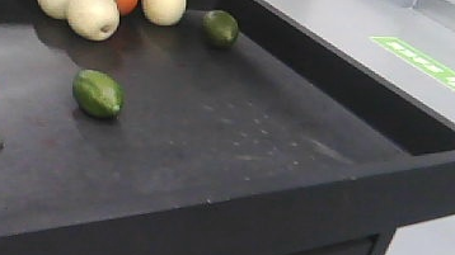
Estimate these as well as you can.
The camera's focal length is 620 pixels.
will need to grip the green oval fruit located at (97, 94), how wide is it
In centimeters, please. Best guess: 6.3 centimeters.
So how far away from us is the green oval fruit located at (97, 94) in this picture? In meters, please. It's roughly 0.791 meters from the lens.
